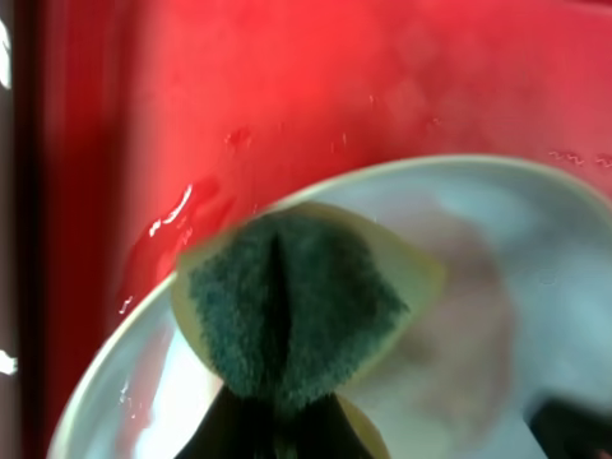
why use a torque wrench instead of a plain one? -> It lets you tighten a bolt to a set torque, so it's neither too loose nor overtightened.
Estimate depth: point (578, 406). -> 6.5 in
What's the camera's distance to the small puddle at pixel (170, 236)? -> 5.4 in
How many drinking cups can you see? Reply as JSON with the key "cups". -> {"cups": 0}
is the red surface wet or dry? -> It's wet, with drops and patches of liquid on it.
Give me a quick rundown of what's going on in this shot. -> A dark gripper is holding a green and yellow sponge over a pale plate, which sits on a red surface. It's a blurry close-up, and it looks like the plate is being wiped. Part of a blurry black object shows at the lower right.
